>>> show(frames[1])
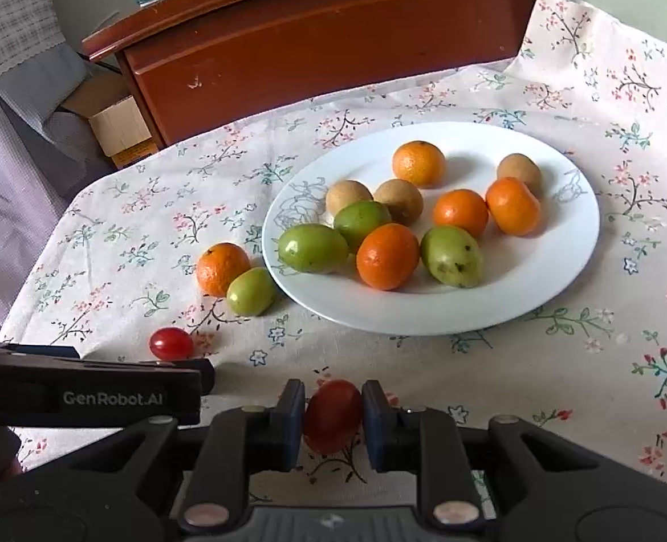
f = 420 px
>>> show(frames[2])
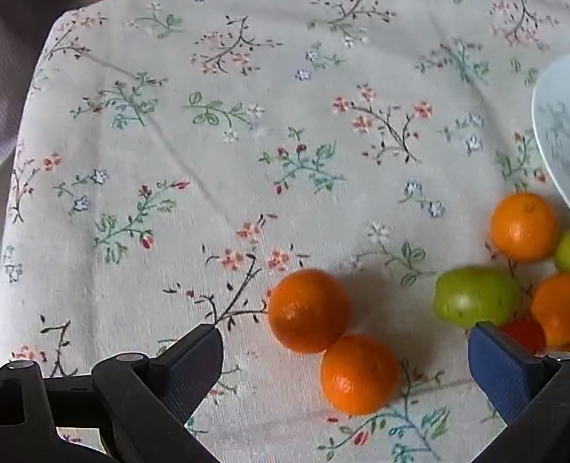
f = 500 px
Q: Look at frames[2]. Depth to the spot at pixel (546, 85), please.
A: Close to 26.1 cm.
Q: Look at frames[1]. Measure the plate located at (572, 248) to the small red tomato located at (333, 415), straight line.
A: Roughly 15.1 cm.
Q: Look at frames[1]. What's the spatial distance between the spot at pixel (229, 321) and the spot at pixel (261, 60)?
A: I get 28.0 cm.
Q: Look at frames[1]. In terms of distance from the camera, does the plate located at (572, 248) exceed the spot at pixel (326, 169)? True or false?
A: False
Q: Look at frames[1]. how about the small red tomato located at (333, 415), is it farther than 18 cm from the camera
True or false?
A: False
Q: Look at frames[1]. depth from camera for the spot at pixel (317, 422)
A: Roughly 12.8 cm from the viewpoint.
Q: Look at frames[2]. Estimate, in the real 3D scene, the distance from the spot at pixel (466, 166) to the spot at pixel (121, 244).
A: Estimated: 17.4 cm.
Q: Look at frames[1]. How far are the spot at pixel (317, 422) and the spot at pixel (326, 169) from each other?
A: About 21.6 cm.
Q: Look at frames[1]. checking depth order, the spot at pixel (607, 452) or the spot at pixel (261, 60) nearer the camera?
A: The spot at pixel (607, 452).
